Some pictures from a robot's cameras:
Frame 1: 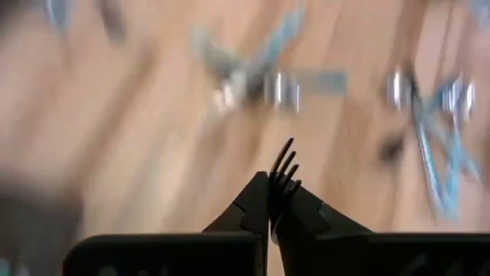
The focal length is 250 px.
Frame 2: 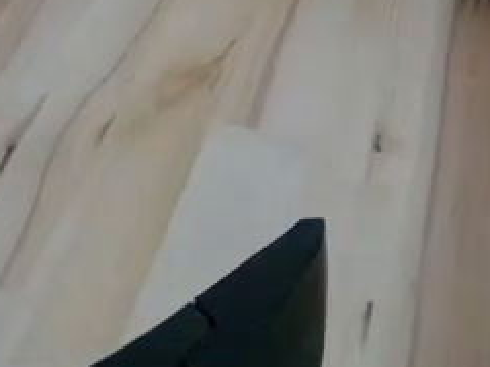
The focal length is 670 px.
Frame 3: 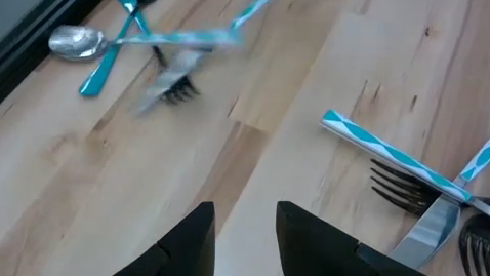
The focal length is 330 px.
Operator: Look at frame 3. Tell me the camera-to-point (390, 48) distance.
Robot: 0.292m
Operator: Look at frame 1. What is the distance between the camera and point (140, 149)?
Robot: 0.311m
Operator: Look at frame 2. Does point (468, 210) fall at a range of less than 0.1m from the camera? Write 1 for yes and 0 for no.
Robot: 0
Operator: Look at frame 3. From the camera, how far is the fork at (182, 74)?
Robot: 0.284m
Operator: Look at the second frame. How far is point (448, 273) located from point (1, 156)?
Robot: 0.192m
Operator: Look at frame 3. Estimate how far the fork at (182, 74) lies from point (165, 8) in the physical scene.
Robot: 0.091m
